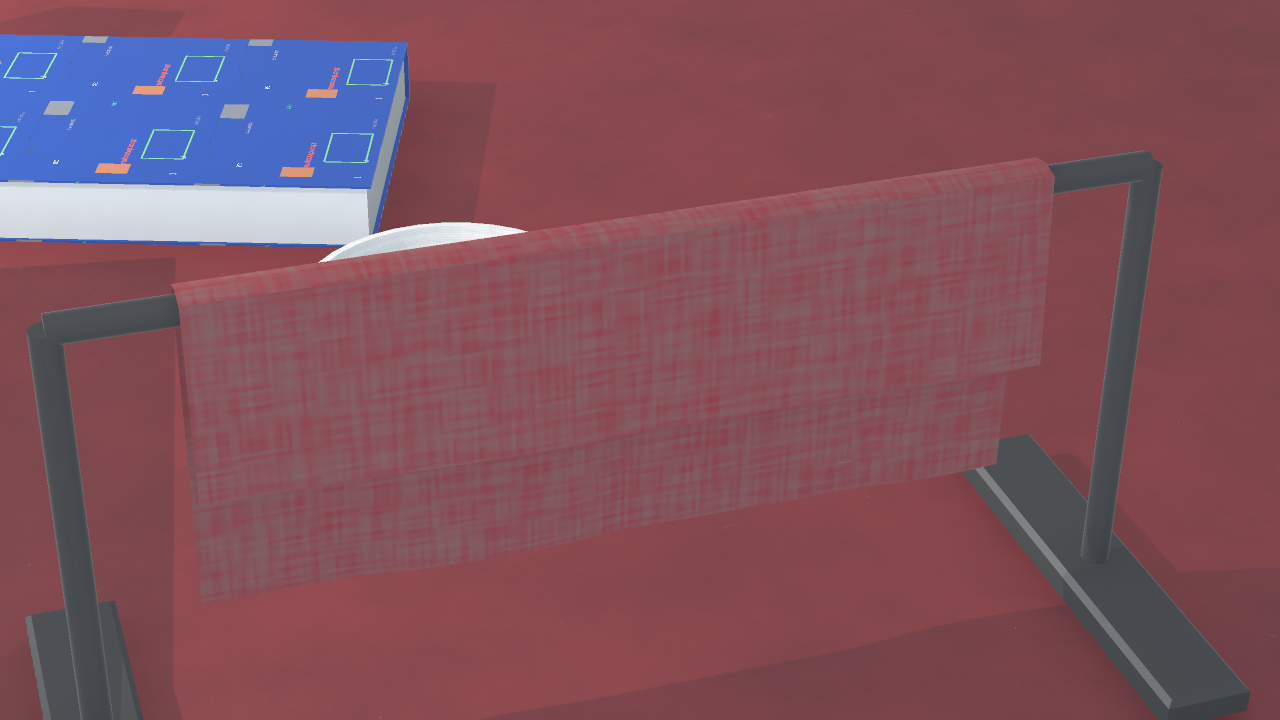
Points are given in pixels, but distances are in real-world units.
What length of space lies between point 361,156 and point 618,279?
37.4 centimetres

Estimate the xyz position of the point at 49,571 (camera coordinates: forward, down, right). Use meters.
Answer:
(0.847, 0.075, -0.208)

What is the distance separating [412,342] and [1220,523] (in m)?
0.339

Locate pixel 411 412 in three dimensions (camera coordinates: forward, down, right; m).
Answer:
(0.708, 0.015, -0.067)

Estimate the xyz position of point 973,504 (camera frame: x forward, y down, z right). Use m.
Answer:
(0.889, 0.053, 0.123)

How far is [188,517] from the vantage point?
876 millimetres

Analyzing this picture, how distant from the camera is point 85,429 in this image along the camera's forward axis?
3.035 feet

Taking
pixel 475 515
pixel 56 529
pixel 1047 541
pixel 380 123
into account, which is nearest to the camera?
pixel 56 529

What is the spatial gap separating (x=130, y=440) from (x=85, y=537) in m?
0.221

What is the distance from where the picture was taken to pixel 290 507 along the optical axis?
2.420ft

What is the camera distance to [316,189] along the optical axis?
1038 millimetres

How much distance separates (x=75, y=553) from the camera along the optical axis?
70.1 cm

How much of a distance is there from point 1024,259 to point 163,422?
357mm

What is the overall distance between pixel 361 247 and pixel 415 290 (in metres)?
0.302

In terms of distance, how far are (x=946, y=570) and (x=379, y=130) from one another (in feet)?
1.206

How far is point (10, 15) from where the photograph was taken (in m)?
1.263

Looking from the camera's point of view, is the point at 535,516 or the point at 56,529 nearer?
the point at 56,529

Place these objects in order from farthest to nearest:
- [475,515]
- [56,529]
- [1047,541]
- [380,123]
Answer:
[380,123] > [1047,541] > [475,515] > [56,529]

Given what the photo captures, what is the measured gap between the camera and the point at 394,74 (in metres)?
1.134

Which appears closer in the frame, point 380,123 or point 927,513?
point 927,513

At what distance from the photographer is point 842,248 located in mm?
730

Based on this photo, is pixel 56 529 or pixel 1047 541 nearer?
pixel 56 529

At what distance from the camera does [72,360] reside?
3.176 feet
